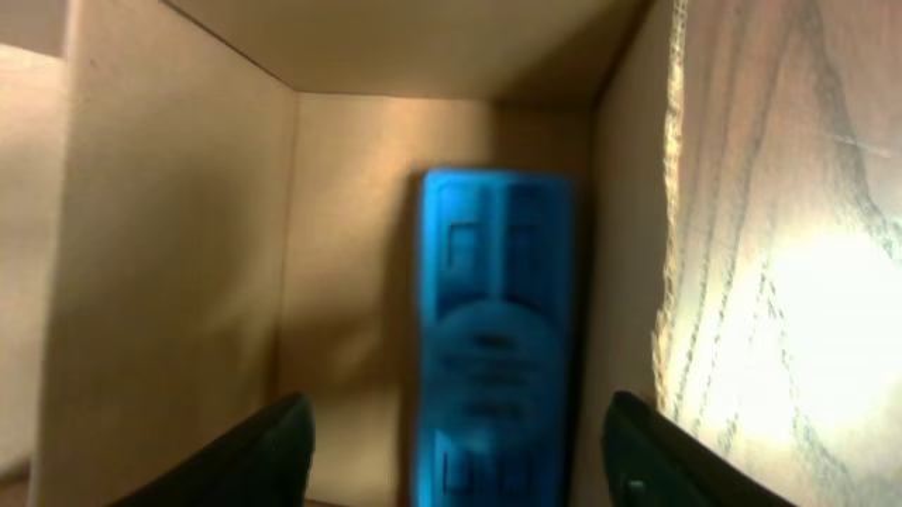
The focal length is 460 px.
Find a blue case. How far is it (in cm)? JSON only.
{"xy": [496, 213], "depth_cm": 15.6}
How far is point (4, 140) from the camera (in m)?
0.205
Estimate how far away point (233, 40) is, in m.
0.144
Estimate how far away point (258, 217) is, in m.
0.175
